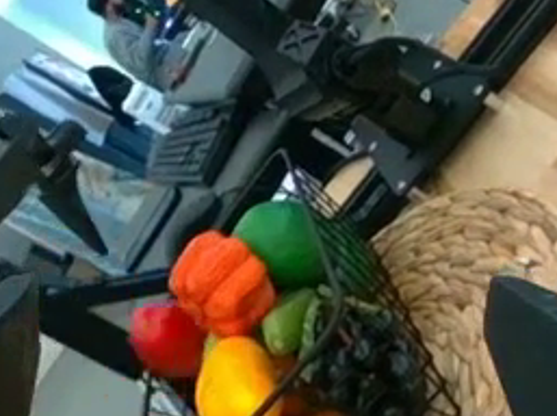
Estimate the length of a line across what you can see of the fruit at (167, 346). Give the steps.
Physical span ≈ 6.4 cm
Edge pixels: (167, 304), (167, 378)
Apparent span = 378 - 304 = 74 px
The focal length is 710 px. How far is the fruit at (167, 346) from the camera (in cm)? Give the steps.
Depth = focal length · physical span / apparent span = 710 · 6.4 / 74 = 61.4 cm
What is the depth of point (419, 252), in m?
0.591
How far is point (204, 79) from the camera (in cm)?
115.2
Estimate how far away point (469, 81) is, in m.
0.629
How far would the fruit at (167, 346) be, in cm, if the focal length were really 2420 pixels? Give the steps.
Depth = focal length · physical span / apparent span = 2420 · 6.4 / 74 = 209.3 cm
